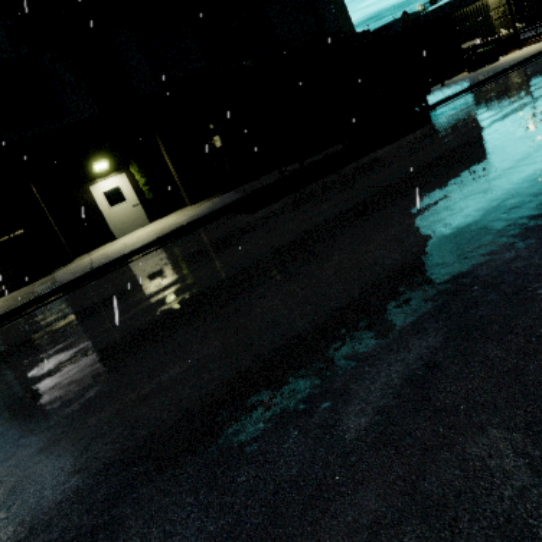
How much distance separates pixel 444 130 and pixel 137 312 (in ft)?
36.4

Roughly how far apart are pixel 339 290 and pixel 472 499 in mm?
3797

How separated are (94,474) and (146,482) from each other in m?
0.80

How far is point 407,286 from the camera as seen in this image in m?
5.75

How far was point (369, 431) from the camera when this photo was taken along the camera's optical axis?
3.79 meters

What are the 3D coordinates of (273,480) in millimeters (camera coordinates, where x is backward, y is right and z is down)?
(-3790, 33, 1623)

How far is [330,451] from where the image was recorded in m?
3.78

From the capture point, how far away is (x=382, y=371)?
4.41 metres

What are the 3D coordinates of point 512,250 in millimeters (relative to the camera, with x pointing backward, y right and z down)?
(-5420, 2963, -261)

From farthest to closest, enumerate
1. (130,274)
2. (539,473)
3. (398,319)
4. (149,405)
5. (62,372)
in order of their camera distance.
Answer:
(130,274) > (62,372) > (149,405) > (398,319) > (539,473)

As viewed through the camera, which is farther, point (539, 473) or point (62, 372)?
point (62, 372)

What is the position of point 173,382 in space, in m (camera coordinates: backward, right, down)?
(-6.09, -1.20, 1.38)

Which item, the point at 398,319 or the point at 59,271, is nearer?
the point at 398,319

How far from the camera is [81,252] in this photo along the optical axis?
1926cm

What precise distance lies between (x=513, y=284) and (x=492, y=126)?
9.28 metres

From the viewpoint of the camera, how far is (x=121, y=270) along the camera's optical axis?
14520mm

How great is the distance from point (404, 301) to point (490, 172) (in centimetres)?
468

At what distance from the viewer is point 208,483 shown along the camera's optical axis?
13.5ft

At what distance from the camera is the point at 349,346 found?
5057mm

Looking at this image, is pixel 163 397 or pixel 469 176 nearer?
pixel 163 397

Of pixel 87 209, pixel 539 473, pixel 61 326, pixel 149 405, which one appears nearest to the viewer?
pixel 539 473

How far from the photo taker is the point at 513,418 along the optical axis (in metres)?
3.26

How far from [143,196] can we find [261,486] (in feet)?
58.1
